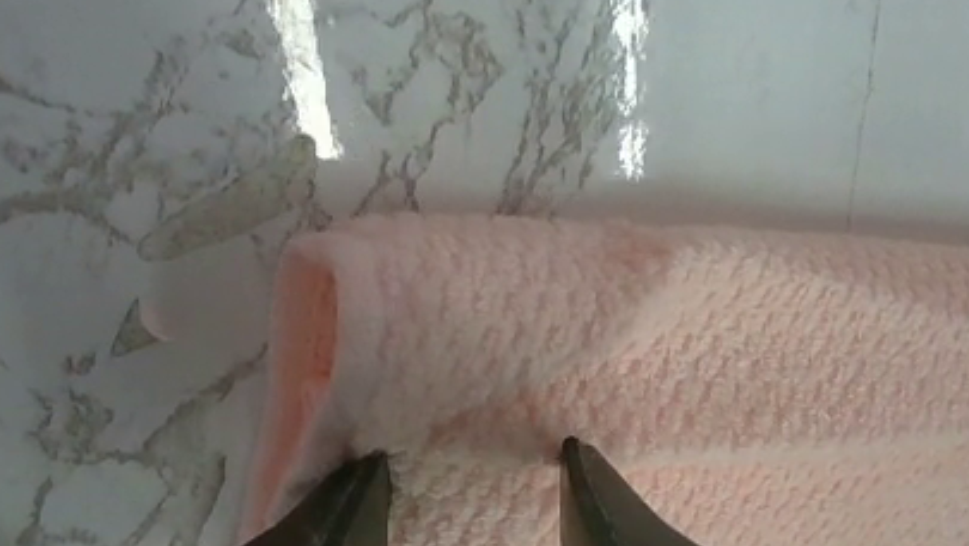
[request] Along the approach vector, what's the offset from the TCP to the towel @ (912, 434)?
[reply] 3.0 cm in the pointing direction.
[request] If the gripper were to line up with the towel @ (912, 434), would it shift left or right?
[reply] right
